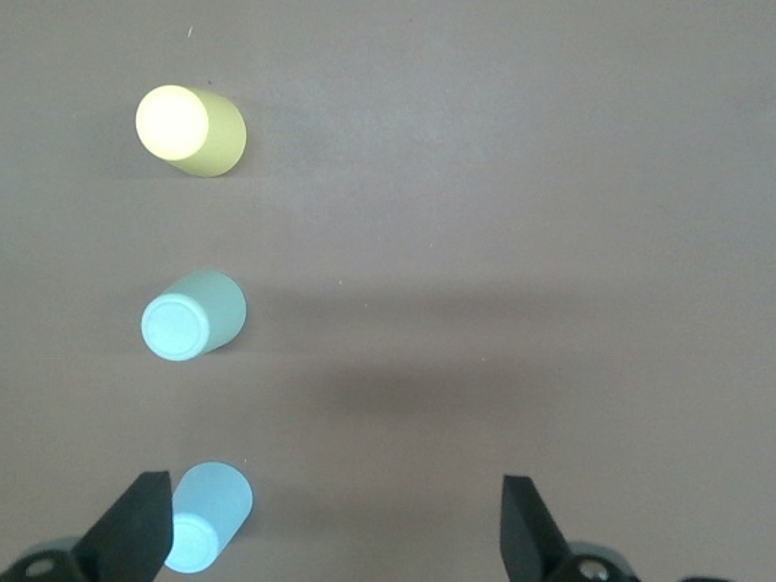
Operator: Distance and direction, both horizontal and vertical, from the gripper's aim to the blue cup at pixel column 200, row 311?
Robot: Left 13.0 centimeters / up 0.5 centimeters.
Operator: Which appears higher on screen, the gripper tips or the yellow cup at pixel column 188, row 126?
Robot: The yellow cup at pixel column 188, row 126.
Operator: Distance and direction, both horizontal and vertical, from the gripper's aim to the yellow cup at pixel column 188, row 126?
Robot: Left 13.0 centimeters / up 14.8 centimeters.
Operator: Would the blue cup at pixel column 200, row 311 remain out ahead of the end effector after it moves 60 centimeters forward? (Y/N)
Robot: N.
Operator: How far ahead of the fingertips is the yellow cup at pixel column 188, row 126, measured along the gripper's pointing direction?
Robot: 27.6 centimeters.
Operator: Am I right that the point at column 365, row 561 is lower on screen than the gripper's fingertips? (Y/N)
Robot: Y.
